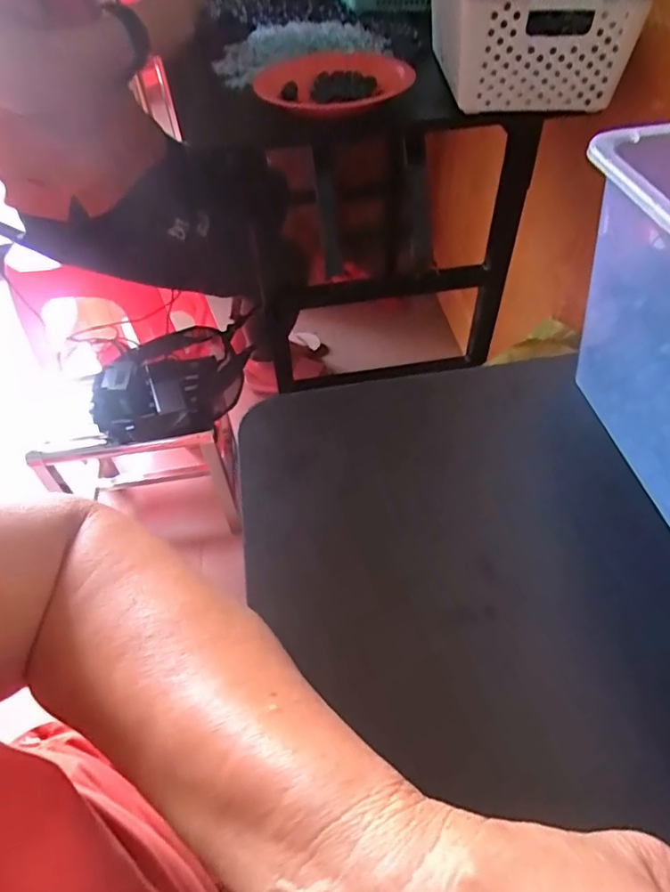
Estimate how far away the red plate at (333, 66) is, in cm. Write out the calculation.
Opposite edges: (253, 90), (416, 75)
True span ≈ 22.0 cm
Apparent span = √((416 − 253)² + (90 − 75)²) = 164 px
Focal length ≈ 560 px
Depth = focal length × true span / apparent span = 560 × 22.0 / 164 = 75.1 cm
